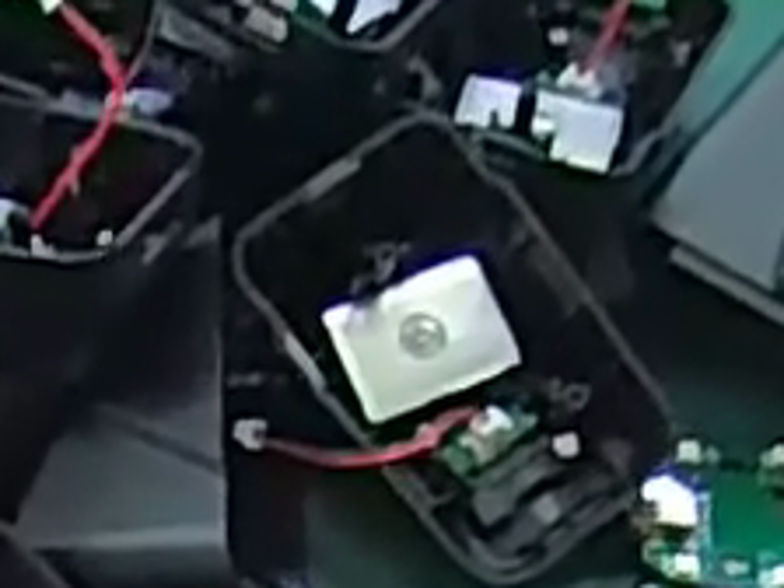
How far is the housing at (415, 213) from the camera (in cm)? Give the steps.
Endpoints: (319, 167), (598, 536)
Physical size: about 7.4 cm
Apparent size = sqrt((598 - 319)^2 + (536 - 167)^2) = 463 px
Focal length: about 2130 px
Distance = focal length * physical size / apparent size = 2130 * 7.4 / 463 = 34.0 cm
